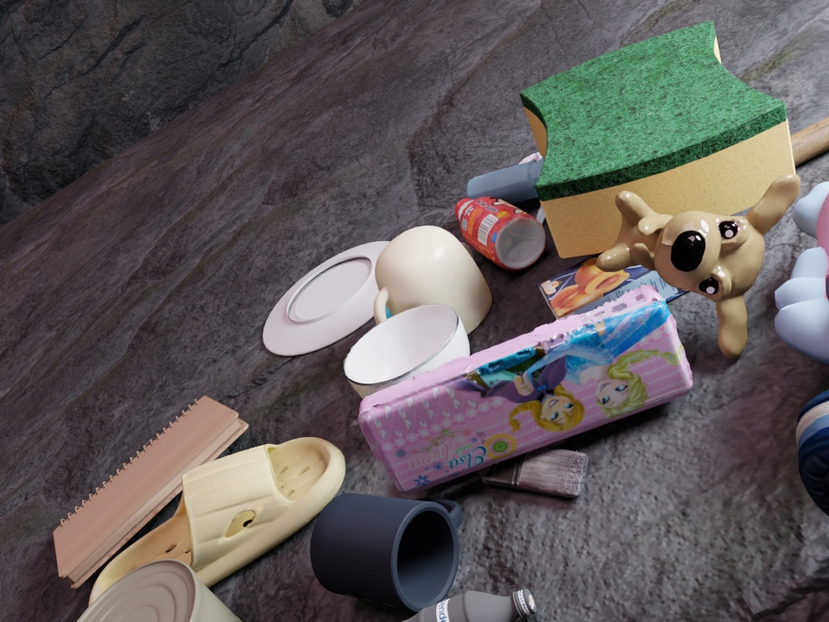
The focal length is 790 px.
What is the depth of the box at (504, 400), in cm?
60.2
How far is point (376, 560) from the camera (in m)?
0.527
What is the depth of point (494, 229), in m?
0.812
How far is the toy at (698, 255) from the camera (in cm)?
57.5
